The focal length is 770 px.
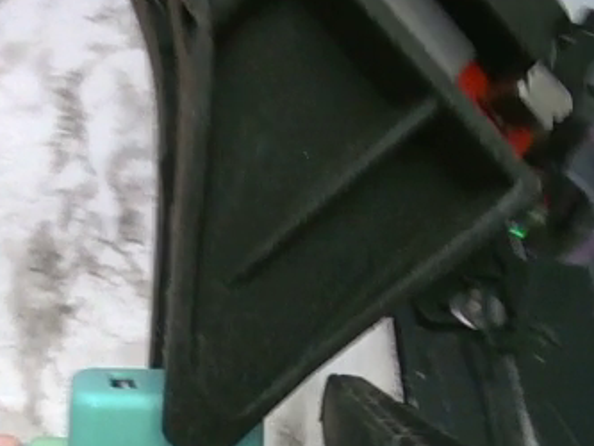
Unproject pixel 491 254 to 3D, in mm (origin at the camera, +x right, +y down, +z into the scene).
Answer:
(116, 20, 498)

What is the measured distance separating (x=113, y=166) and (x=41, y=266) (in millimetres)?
93

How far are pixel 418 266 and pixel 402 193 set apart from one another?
0.014m

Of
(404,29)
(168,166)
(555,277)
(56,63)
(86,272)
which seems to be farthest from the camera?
(56,63)

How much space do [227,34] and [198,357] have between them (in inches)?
2.32

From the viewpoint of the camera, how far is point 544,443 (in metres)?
0.426

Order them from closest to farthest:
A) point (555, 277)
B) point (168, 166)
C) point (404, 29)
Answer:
point (404, 29) < point (168, 166) < point (555, 277)

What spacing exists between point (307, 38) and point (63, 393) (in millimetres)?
299

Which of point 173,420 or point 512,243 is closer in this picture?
point 173,420

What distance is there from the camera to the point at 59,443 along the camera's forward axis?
0.972 feet

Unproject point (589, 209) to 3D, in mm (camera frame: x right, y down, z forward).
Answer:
(189, -7, 550)

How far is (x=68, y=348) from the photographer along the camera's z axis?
0.405 metres

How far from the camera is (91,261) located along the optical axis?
0.446m

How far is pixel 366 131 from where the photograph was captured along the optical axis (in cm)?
14.8

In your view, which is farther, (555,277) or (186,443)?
(555,277)

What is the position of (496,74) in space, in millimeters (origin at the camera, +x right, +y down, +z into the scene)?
(35, -26, 151)

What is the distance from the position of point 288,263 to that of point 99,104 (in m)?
0.420

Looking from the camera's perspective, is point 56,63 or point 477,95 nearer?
point 477,95

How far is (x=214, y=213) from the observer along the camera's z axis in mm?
143

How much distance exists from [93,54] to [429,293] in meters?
0.299

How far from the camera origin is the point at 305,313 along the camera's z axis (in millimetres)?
149

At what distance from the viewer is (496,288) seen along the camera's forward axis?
48.4 cm

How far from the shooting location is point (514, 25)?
5.53 inches
